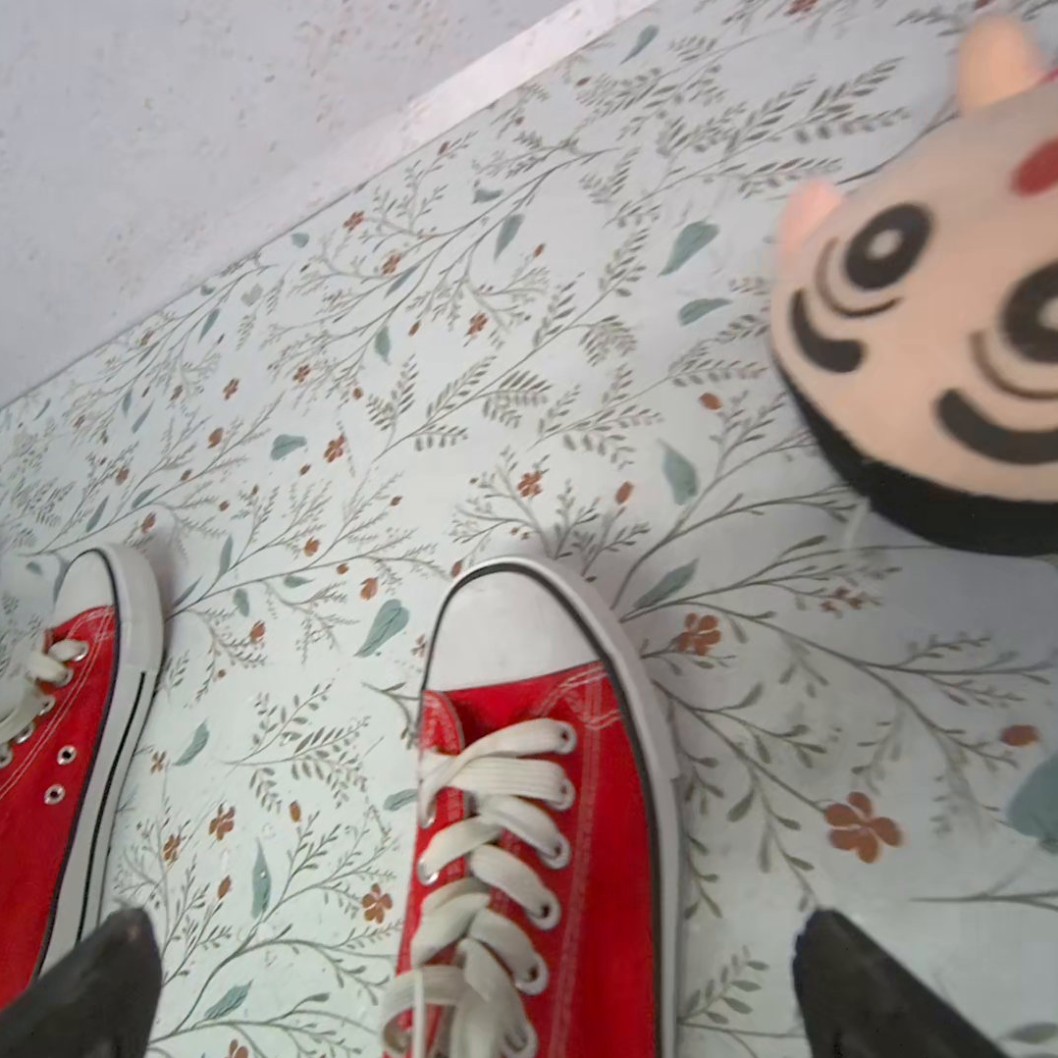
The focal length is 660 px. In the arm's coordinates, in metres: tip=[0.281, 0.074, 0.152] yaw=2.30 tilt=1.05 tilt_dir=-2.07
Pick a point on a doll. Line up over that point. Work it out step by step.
Doll: pixel (1053, 338)
Going straight down, the gripper lands at: (716, 958)
Gap right in the image ~ 0.109 m
Gap up in the image ~ 0.112 m
Image right, in the arm's axes = (cos(yaw), sin(yaw)) = (cos(2.30), sin(2.30)) = (-0.666, 0.746)
Image up, in the arm's axes = (-sin(yaw), cos(yaw)) = (-0.746, -0.666)
Move = gap right * image right + gap up * image up = 0.109 * (-0.666, 0.746) + 0.112 * (-0.746, -0.666) = (-0.156, 0.007) m
Target = tip + move = (0.281, 0.074) + (-0.156, 0.007) = (0.125, 0.081) m
Length of the move = sqrt((-0.156)**2 + 0.007**2) = 0.156 m
Lined up before moving (within 0.02 m)? 0.156 >= 0.02, so no
